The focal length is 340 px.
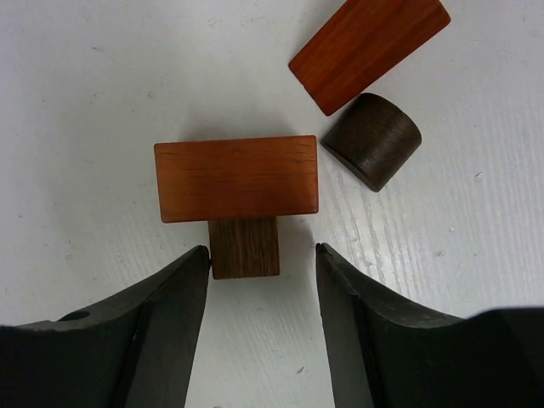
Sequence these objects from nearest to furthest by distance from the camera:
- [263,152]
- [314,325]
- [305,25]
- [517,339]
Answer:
[517,339] < [263,152] < [305,25] < [314,325]

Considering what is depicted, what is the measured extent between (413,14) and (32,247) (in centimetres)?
18.1

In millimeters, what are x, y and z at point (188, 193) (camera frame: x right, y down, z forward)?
(-31, -5, 121)

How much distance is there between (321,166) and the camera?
0.151 m

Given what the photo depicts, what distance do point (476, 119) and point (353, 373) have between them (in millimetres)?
127

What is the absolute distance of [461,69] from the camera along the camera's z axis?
5.74 inches

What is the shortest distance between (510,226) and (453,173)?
39 mm

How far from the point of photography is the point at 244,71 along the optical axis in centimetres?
14.3

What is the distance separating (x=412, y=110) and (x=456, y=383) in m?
0.130

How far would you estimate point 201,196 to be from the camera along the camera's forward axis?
0.400ft

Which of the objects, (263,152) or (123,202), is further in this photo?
(123,202)

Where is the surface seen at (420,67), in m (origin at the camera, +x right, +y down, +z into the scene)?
(0.064, -0.060, 0.145)

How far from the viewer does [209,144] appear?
11.9 cm

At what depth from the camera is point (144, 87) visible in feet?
0.468

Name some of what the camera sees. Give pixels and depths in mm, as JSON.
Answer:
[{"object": "reddish-brown rectangular block", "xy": [235, 178], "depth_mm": 121}, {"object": "reddish wedge", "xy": [371, 51], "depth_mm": 121}, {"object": "dark half-round block", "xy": [374, 140], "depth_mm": 133}, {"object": "small dark brown block", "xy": [244, 247], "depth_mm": 141}]

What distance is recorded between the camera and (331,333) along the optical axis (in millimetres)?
113

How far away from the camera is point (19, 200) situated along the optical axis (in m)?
0.148
